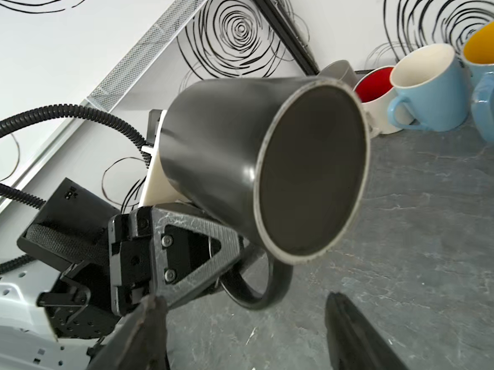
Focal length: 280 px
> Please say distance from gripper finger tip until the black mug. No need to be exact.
52 millimeters
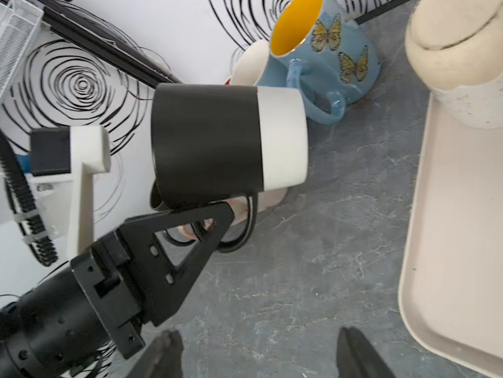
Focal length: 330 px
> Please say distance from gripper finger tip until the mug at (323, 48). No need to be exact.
306 millimeters
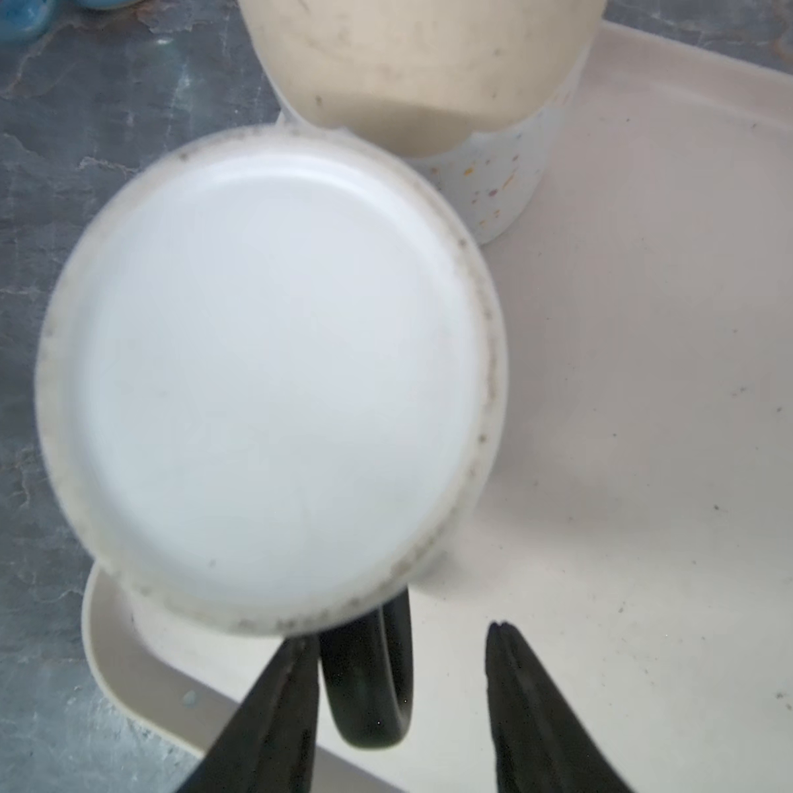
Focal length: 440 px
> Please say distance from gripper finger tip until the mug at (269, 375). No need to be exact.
63 millimeters
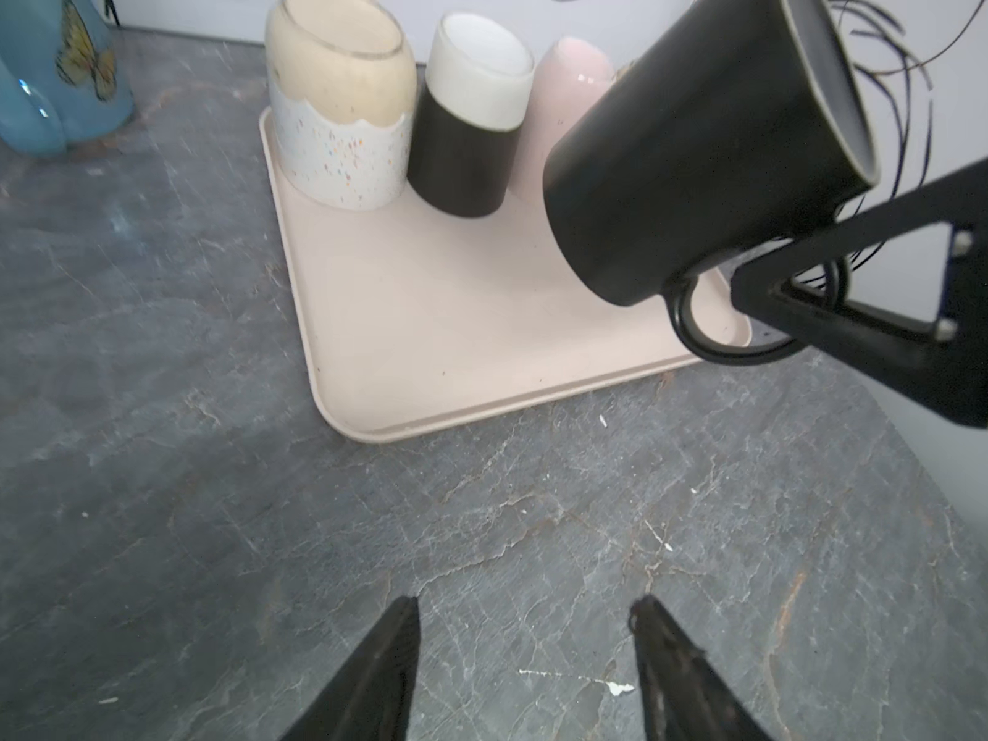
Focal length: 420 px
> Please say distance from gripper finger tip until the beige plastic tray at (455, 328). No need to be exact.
220 millimeters
